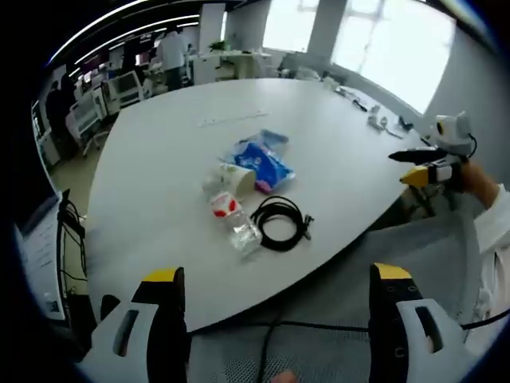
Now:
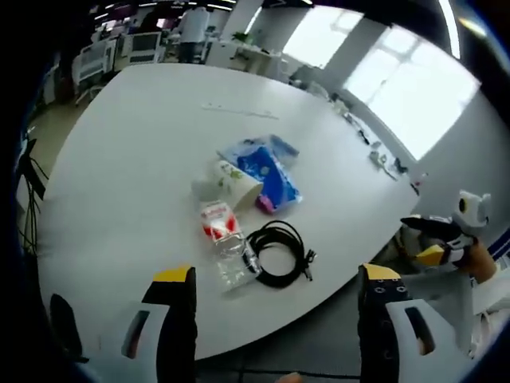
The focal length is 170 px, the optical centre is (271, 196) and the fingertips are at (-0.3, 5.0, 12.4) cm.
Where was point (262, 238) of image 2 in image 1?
[264, 213]
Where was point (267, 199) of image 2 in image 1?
[264, 183]
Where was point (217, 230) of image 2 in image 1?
[222, 212]
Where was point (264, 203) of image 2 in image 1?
[262, 186]
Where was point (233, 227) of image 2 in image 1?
[234, 208]
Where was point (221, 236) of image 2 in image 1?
[224, 216]
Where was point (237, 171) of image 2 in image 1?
[232, 167]
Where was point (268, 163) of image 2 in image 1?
[258, 154]
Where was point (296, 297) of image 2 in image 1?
[301, 257]
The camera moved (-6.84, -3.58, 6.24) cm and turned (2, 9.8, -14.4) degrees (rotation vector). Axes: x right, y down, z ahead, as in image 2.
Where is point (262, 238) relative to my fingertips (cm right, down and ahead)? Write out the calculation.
In image 1: (264, 213)
Lens distortion: small
Corrected for the turn = (264, 213) rotated by (-2, -9.8, 14.4) degrees = (230, 213)
Shift in x = 230 - 262 = -32 px
Pixels from centre = 230 - 271 = -41 px
Depth = (focal length * move right - pixels from centre * move ahead) / shift = (170 * (-6.84) - (-41) * 6.24) / (-32) = (-1162.8 - (-255.84)) / (-32) = -906.96 / (-32) = 28.3 cm
Right of the camera = (x - centre x) * depth / focal length = (262 - 271) * 28.3 / 170 = -1.5 cm
Down from the camera = (y - centre y) * depth / focal length = (238 - 196) * 28.3 / 170 = 7.0 cm
Offset = (right, down, depth) - fingertips = (-1.5, 7.0, 28.3) - (-0.3, 5.0, 12.4) = (-1.2, 2.0, 15.9) cm
Between the fingers? no
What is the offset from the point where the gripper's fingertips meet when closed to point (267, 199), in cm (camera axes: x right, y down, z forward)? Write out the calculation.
In image 1: (264, 183)
Lens distortion: small
Corrected for the turn = (264, 183) rotated by (-2, -9.8, 14.4) degrees = (238, 184)
Shift in x = 238 - 267 = -29 px
Pixels from centre = 238 - 271 = -33 px
Depth = (focal length * move right - pixels from centre * move ahead) / shift = (170 * (-6.84) - (-33) * 6.24) / (-29) = (-1162.8 - (-205.92)) / (-29) = -956.88 / (-29) = 33.0 cm
Right of the camera = (x - centre x) * depth / focal length = (267 - 271) * 33.0 / 170 = -0.8 cm
Down from the camera = (y - centre y) * depth / focal length = (199 - 196) * 33.0 / 170 = 0.6 cm
Offset = (right, down, depth) - fingertips = (-0.8, 0.6, 33.0) - (-0.3, 5.0, 12.4) = (-0.5, -4.4, 20.6) cm
Between the fingers? no
